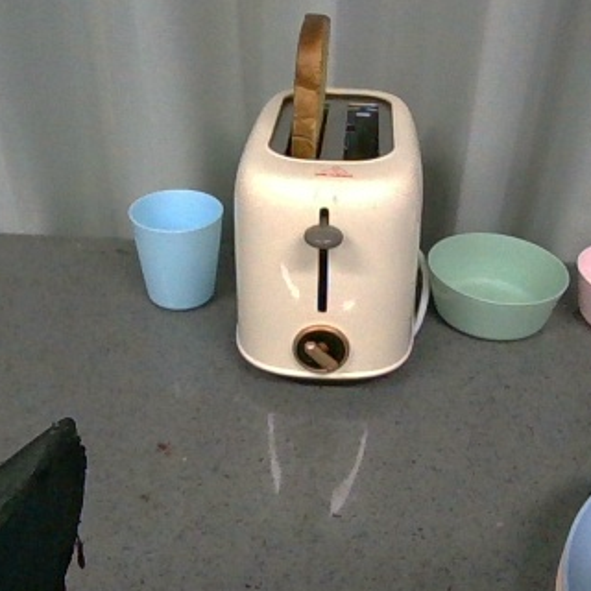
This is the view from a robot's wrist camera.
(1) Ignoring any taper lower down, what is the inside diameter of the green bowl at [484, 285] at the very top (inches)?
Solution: 5 inches
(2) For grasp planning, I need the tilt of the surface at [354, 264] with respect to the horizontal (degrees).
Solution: 89°
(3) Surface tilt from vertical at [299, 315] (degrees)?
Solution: 2°
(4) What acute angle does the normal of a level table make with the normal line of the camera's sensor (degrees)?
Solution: 59°
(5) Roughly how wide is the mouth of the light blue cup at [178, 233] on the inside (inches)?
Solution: 3 inches
